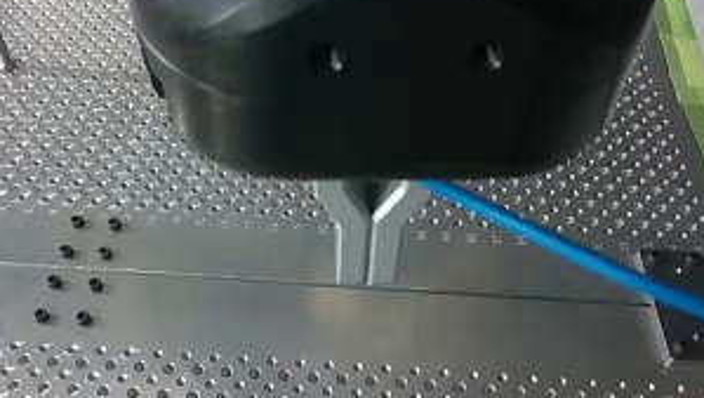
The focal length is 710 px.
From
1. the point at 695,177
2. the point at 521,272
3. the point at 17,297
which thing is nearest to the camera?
the point at 17,297

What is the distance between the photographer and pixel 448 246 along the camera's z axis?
1.881 feet

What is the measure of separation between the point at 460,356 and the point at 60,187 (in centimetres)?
35.4

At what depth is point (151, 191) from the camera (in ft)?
1.949

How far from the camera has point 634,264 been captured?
0.571 m

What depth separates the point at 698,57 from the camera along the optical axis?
2.508ft

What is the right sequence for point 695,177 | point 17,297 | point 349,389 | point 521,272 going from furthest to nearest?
point 695,177
point 521,272
point 17,297
point 349,389

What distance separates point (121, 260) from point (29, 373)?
0.108m

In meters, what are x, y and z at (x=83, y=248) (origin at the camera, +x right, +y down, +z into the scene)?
(-0.209, 0.038, 0.548)

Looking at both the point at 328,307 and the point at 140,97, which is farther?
the point at 140,97

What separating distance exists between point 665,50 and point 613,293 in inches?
13.29

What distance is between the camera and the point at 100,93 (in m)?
0.675

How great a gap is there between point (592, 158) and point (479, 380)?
258mm

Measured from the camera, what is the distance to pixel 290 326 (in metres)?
0.512

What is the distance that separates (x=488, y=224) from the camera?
59.1 cm

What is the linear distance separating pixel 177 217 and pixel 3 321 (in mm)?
151

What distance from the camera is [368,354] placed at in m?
0.501

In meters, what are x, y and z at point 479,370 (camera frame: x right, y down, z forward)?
(0.088, 0.120, 0.498)

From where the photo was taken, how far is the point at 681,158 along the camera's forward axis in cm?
65.7

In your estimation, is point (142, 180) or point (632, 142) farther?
point (632, 142)

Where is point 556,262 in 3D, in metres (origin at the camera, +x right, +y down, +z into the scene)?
(0.160, 0.050, 0.569)

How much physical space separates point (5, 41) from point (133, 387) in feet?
1.433

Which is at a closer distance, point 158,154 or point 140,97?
point 158,154
